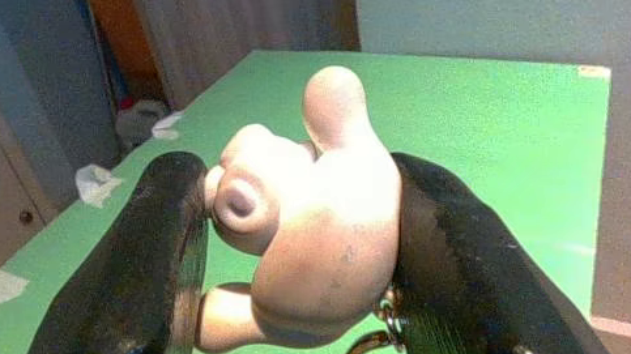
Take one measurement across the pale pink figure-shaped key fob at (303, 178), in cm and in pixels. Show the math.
True span ≈ 4.3 cm
Endpoints: (293, 346), (309, 80)
Apparent span = √((309 − 293)² + (346 − 80)²) = 266 px
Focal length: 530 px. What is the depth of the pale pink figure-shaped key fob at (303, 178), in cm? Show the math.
Distance from the camera = focal length × true span ÷ apparent span = 530 × 4.3 ÷ 266 = 8.6 cm
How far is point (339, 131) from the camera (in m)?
0.084
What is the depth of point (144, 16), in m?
1.066
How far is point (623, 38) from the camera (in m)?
0.565
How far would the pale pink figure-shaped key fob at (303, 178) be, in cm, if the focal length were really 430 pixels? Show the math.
Distance from the camera = focal length × true span ÷ apparent span = 430 × 4.3 ÷ 266 = 7.0 cm
